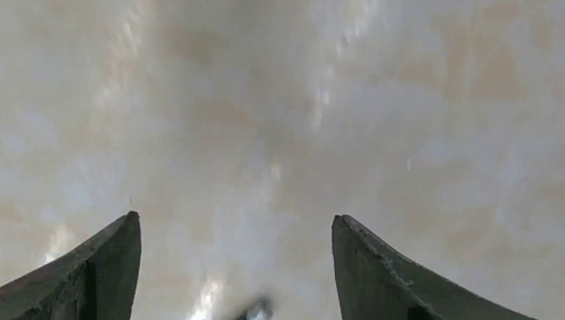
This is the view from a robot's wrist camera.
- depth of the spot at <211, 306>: 242 mm
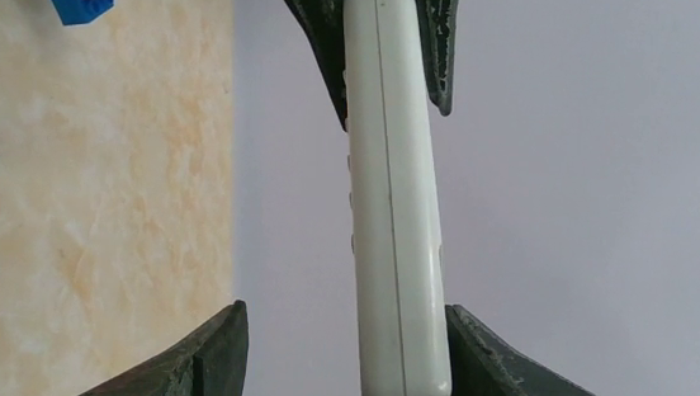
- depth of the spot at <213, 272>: 592 mm
